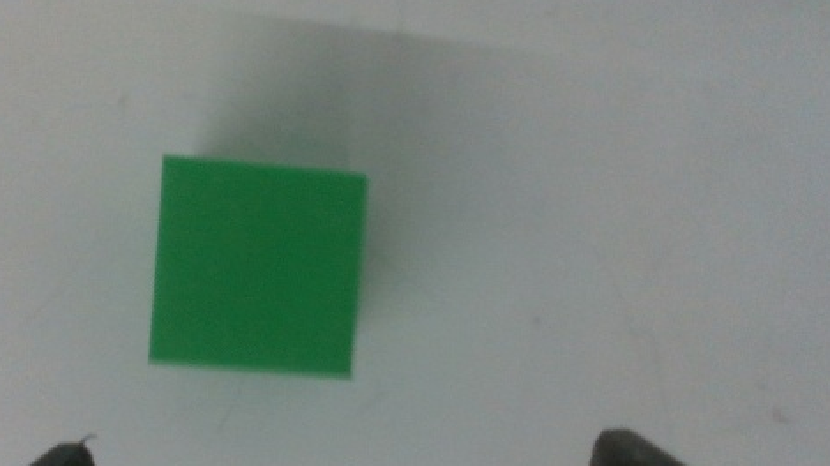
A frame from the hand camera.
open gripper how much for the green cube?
Roughly 1.9 in.
